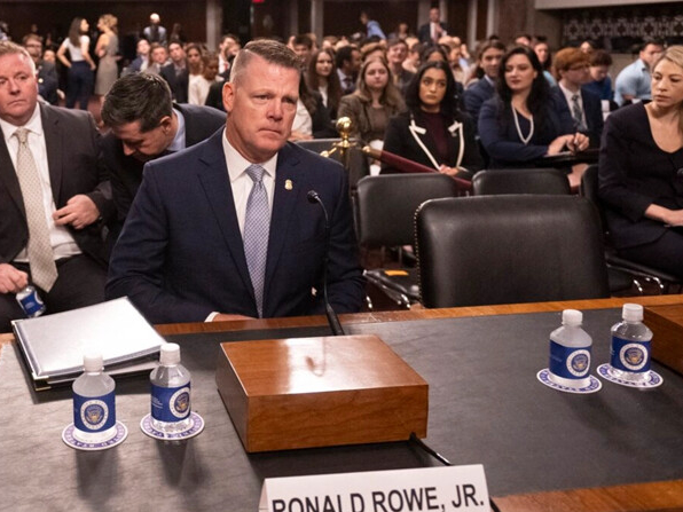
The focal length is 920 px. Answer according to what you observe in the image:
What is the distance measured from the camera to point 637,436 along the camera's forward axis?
4.44 feet

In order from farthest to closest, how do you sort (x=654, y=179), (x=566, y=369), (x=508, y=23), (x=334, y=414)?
(x=508, y=23) > (x=654, y=179) > (x=566, y=369) > (x=334, y=414)

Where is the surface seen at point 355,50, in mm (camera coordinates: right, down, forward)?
(135, -1941, 8698)

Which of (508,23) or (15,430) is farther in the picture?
(508,23)

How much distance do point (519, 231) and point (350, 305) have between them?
0.49 metres

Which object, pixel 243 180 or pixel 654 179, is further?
pixel 654 179

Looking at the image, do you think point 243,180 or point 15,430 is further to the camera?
point 243,180

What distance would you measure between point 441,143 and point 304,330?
3.18 meters

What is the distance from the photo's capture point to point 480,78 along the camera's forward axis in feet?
23.2

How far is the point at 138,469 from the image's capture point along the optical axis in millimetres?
1217

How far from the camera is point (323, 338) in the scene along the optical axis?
1.50m

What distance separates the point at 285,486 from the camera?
1000 mm

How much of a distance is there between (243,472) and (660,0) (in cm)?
1227

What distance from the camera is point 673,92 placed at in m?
3.85

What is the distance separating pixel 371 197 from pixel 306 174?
1.21 metres

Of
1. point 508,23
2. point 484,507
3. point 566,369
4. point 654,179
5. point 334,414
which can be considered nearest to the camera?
point 484,507

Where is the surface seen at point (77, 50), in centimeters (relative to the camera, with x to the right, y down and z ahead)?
(-407, -316, 1412)

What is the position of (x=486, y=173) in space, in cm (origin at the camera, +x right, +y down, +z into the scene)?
(57, -32, 361)

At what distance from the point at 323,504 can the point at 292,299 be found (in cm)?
129

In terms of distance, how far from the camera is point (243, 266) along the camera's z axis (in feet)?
7.33

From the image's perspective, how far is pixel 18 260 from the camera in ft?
10.8

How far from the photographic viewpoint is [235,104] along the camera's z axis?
2228 millimetres

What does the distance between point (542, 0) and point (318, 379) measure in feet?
46.1
